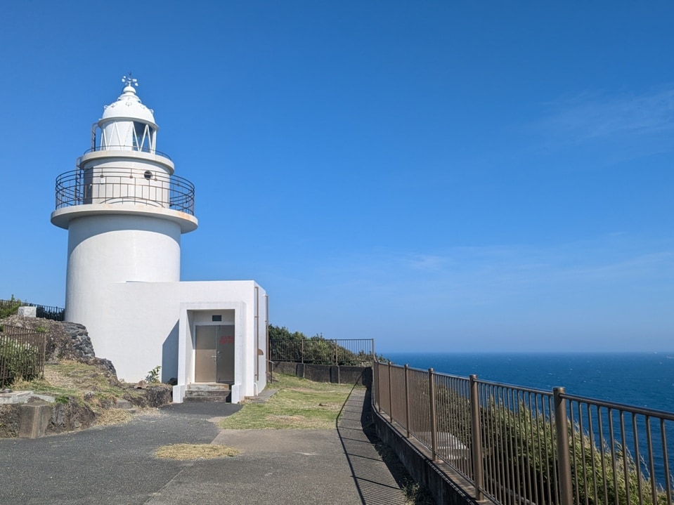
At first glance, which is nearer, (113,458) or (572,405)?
(572,405)

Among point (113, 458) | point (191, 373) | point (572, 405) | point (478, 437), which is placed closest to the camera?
point (572, 405)

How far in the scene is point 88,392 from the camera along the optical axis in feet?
46.6

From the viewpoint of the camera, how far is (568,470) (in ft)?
13.9

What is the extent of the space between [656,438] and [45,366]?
65.6 ft

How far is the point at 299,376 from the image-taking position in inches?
1057

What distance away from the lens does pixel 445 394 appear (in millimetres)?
7223

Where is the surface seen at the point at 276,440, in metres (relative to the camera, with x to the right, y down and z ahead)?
(-1.14, 3.53, 11.39)

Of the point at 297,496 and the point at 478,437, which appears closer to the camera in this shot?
the point at 478,437

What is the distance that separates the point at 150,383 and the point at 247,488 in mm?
12755

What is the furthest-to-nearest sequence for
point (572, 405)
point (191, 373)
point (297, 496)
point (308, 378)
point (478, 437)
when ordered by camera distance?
point (308, 378) → point (191, 373) → point (297, 496) → point (478, 437) → point (572, 405)

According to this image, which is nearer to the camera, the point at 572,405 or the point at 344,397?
the point at 572,405

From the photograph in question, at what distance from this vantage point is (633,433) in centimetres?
348

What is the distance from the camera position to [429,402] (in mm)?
7715

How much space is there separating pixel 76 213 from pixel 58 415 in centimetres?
1073

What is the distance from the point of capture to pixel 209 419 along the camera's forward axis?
14398mm

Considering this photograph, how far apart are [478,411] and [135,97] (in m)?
21.2

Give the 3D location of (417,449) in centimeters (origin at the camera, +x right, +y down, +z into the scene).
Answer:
(104, 258, 800)

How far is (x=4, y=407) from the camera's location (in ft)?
37.7

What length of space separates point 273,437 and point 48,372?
26.1 ft

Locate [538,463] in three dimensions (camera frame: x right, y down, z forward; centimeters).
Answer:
(164, 173, 506)

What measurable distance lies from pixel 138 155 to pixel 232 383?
8.89m

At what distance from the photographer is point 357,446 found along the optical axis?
10.9 meters
